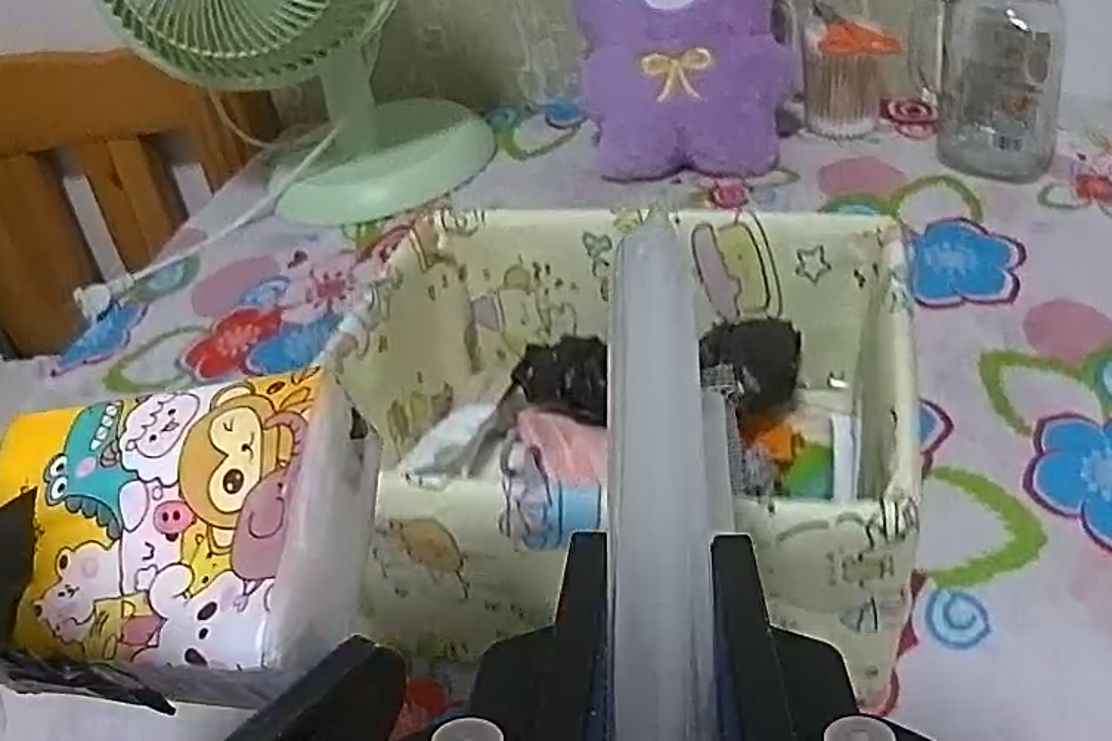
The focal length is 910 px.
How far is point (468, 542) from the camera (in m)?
0.245
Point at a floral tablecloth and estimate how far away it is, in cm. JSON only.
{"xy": [1106, 625], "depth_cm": 28.9}
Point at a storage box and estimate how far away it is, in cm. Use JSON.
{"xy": [501, 566], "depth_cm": 25.0}
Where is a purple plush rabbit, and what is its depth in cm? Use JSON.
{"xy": [681, 19], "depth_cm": 54.7}
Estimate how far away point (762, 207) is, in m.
0.547
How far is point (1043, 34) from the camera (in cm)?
49.2
